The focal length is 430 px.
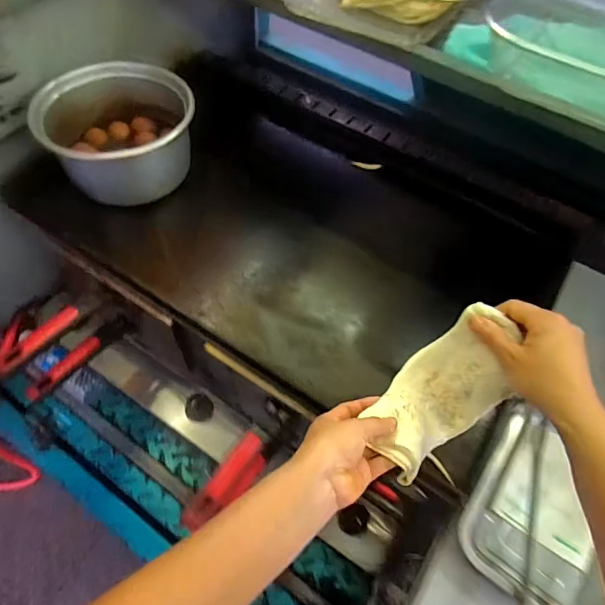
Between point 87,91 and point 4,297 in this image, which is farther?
point 4,297

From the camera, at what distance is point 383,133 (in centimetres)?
84.1

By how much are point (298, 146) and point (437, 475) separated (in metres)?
0.62

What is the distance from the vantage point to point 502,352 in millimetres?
398

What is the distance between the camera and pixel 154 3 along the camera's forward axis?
840mm

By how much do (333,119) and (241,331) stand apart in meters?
0.48

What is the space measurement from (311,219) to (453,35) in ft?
1.11

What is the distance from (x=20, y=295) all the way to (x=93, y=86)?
0.54 metres

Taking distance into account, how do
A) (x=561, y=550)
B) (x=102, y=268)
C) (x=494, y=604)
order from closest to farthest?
(x=494, y=604), (x=561, y=550), (x=102, y=268)

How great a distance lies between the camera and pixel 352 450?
36.3 centimetres

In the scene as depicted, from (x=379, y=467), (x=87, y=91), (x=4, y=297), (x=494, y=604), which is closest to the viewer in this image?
(x=379, y=467)

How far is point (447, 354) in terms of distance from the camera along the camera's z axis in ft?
1.50

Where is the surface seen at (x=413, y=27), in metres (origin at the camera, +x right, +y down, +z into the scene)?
(0.146, -0.364, 0.594)

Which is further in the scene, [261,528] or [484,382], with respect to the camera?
[484,382]

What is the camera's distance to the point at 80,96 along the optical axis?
71.5 cm

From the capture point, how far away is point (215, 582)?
29.6cm

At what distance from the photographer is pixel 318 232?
77.4 centimetres

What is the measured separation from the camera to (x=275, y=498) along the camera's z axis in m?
0.33

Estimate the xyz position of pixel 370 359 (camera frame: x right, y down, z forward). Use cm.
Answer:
(9.7, 8.3, 62.8)

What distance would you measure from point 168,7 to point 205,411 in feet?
2.60

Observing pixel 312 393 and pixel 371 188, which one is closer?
pixel 312 393

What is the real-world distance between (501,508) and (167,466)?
1.906 ft

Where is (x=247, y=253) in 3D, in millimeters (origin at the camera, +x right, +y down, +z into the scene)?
(-95, -83, 744)
